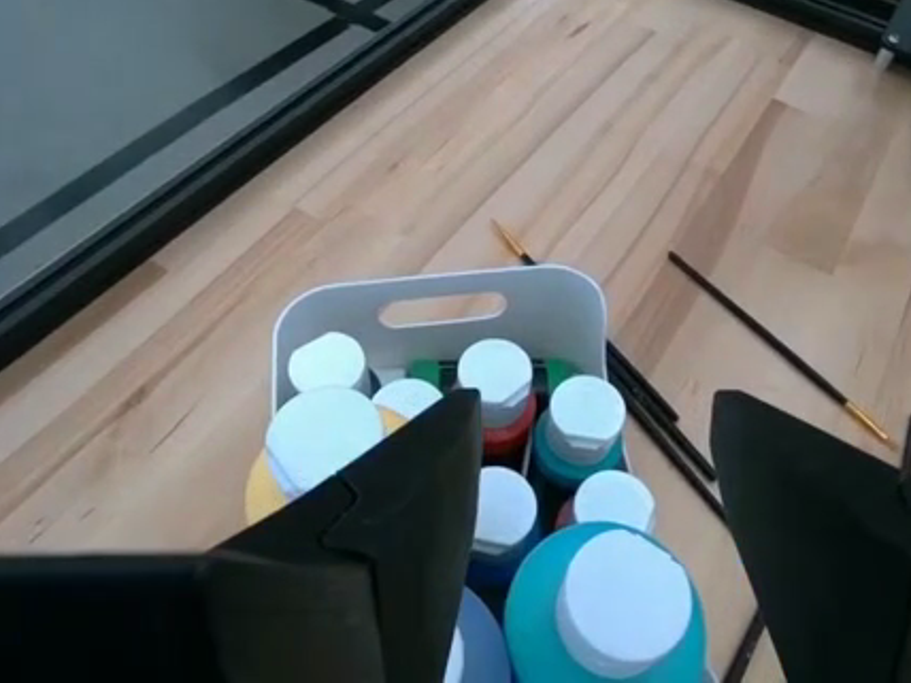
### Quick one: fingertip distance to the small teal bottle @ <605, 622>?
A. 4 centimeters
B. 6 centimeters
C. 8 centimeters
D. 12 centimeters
B.

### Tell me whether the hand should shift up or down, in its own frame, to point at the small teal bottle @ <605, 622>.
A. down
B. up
A.

